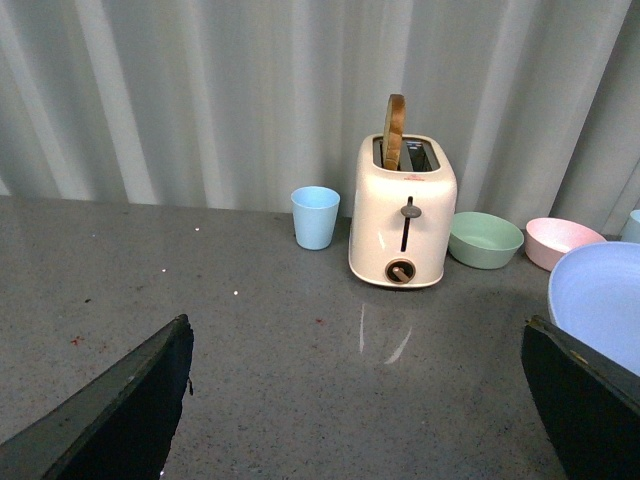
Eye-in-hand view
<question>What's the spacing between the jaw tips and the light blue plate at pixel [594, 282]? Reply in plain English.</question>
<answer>The separation between the fingertips and the light blue plate at pixel [594, 282] measures 0.374 m.</answer>
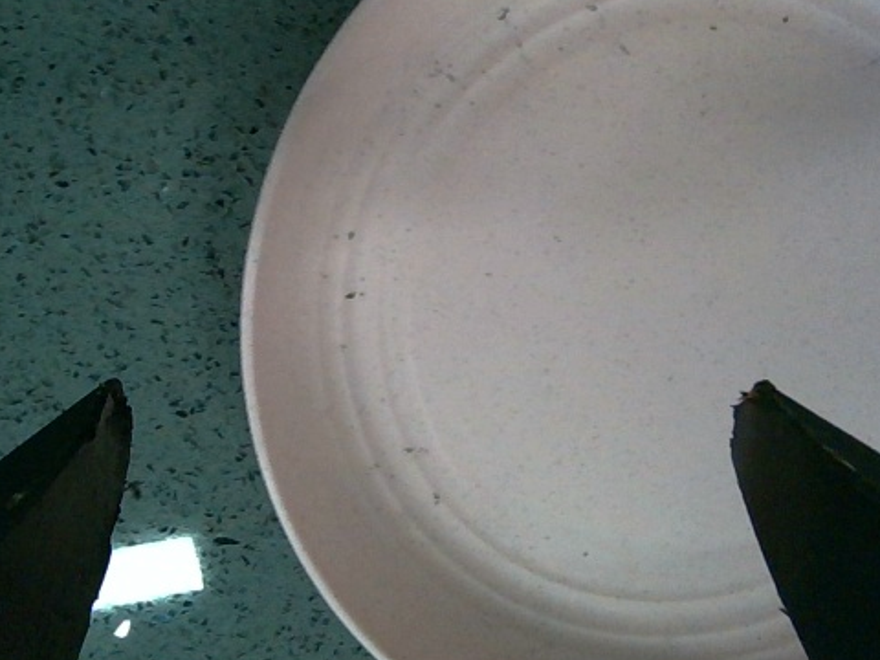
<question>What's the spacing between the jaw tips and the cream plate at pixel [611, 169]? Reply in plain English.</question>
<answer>The separation between the fingertips and the cream plate at pixel [611, 169] measures 0.104 m.</answer>
